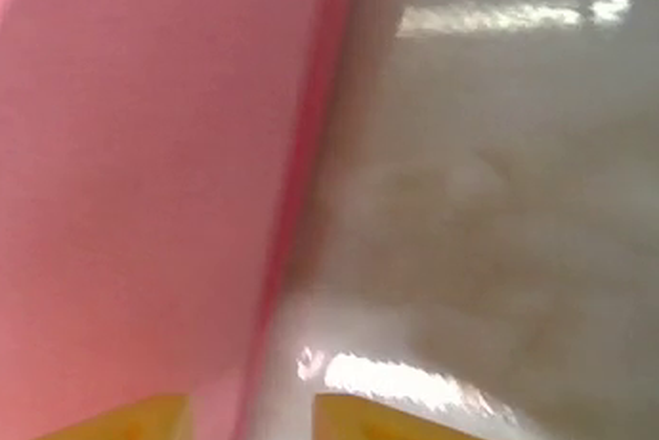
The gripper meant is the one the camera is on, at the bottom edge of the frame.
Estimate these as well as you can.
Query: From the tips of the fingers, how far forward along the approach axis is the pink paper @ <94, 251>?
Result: Approx. 35 mm
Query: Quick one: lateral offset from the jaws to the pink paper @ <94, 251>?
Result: Left 26 mm
